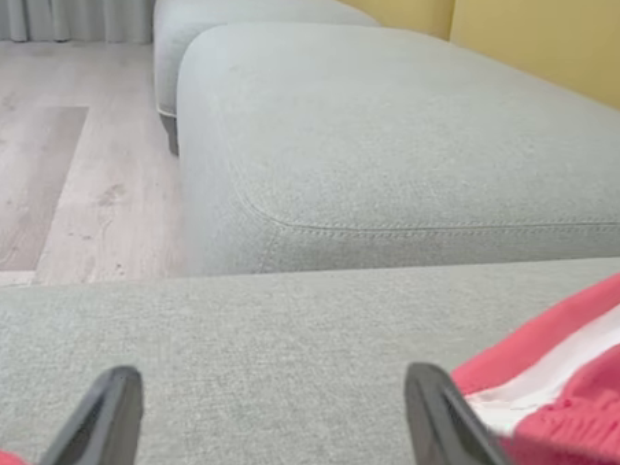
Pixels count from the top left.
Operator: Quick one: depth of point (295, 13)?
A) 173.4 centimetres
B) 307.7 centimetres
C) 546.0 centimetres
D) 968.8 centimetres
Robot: A)
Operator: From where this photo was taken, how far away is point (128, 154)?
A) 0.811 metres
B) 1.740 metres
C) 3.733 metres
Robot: B)
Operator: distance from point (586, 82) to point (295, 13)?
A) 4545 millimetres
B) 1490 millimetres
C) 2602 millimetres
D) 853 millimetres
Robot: D)
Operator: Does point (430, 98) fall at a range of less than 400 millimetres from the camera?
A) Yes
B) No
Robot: B)
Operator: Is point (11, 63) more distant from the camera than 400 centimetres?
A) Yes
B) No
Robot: B)
